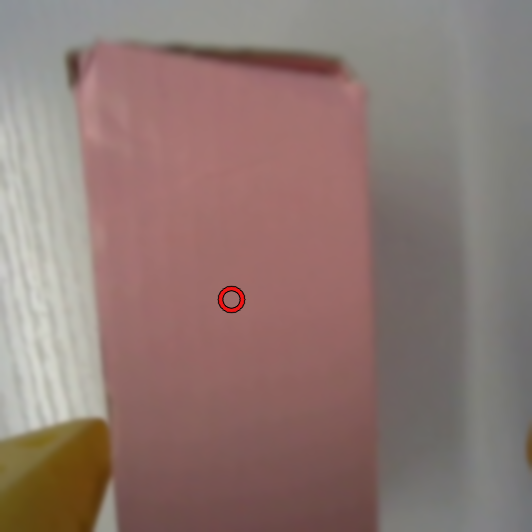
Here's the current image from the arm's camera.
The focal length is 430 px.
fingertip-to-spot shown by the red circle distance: 0.042 m
